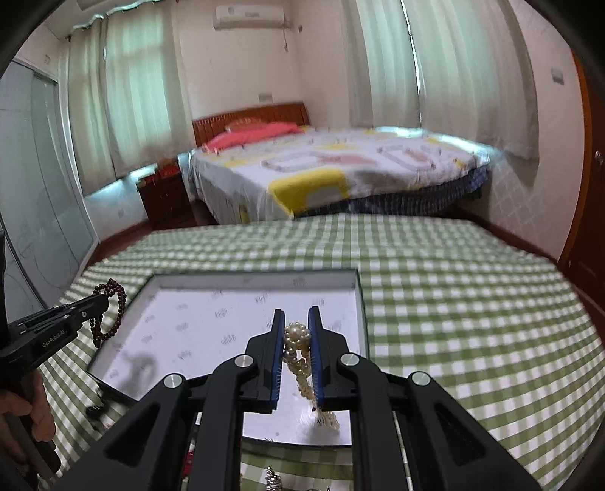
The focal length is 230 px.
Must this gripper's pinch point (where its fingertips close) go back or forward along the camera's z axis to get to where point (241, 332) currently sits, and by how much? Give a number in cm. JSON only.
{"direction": "forward", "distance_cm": 13.9}

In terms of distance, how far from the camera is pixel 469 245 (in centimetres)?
36.6

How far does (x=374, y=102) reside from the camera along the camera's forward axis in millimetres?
1499

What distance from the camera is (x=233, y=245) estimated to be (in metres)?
0.45

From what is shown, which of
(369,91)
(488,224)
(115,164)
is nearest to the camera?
(488,224)

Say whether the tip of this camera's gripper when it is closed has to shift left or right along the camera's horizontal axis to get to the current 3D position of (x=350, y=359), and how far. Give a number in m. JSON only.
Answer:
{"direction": "right", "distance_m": 0.019}

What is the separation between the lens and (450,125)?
3.518 ft

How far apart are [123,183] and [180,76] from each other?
4.202 ft

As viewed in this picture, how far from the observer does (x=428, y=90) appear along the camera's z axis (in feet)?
3.54

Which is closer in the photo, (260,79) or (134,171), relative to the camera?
(134,171)

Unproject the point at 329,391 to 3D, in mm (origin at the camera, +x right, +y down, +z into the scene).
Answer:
(11, 43, 66)

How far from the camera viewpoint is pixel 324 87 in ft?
6.67

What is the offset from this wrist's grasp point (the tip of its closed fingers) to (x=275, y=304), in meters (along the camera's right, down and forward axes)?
(-0.026, 0.022, 0.172)

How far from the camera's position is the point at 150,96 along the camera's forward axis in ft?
5.14

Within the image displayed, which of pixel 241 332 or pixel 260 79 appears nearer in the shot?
pixel 241 332

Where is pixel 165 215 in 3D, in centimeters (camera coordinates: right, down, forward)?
(-125.5, -42.9, 197.2)

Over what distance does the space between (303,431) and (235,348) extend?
124mm

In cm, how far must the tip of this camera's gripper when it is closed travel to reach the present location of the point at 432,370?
16.9

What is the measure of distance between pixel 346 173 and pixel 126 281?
61.2 centimetres

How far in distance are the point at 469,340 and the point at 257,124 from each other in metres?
2.36

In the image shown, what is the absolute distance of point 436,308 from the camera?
9.87 inches

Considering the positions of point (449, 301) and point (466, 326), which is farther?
point (449, 301)

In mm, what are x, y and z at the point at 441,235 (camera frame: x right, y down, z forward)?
(312, -52, 419)

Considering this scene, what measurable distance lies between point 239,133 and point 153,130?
0.94 metres

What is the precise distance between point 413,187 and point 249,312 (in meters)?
0.74

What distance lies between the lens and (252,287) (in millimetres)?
328

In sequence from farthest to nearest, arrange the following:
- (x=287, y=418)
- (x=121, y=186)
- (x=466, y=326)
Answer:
(x=121, y=186)
(x=466, y=326)
(x=287, y=418)
